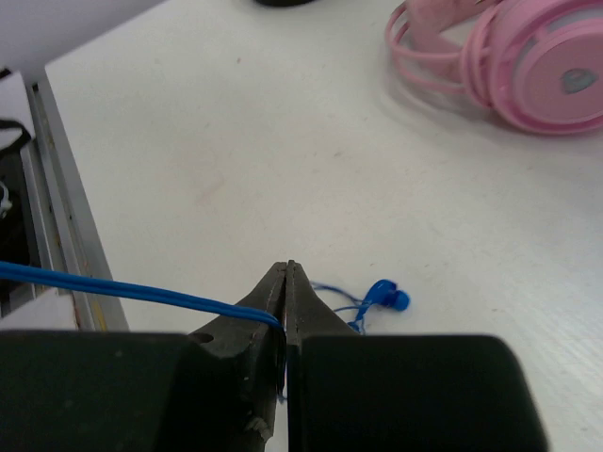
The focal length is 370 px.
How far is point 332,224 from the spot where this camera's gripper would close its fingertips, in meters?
0.122

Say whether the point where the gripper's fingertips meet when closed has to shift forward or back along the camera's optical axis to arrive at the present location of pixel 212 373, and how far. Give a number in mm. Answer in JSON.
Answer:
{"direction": "back", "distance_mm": 110}

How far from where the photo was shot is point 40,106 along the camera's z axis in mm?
488

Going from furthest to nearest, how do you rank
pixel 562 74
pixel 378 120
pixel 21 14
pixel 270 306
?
pixel 21 14, pixel 378 120, pixel 562 74, pixel 270 306

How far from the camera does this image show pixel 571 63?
0.210 meters

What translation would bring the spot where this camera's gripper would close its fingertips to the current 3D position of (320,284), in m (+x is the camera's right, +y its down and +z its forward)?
(0.019, 0.018, 0.093)

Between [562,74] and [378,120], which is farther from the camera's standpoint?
[378,120]

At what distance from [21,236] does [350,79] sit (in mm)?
339

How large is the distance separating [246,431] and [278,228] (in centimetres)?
21.6

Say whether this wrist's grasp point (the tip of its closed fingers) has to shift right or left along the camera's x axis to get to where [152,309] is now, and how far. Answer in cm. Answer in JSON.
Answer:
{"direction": "left", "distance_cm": 10.1}

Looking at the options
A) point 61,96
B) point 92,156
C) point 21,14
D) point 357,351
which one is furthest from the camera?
point 21,14

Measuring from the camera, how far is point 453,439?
0.029m

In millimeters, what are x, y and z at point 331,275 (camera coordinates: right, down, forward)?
(19, 29, 245)

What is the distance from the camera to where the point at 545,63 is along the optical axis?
215 mm

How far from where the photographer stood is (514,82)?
232 millimetres

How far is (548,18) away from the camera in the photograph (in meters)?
0.206

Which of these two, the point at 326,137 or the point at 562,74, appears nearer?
the point at 562,74

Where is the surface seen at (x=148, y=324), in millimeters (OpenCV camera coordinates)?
(-107, 65, 256)

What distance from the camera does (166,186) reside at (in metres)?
0.329

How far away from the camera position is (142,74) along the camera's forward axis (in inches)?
17.71

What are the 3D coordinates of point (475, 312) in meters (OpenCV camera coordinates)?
(0.100, 0.046, 0.211)

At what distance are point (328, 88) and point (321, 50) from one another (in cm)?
6.6

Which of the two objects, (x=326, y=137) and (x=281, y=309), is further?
(x=326, y=137)

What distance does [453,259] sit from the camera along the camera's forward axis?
23.2cm

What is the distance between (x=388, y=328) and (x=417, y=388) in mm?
195

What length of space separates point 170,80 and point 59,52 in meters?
0.265

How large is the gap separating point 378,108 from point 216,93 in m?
0.177
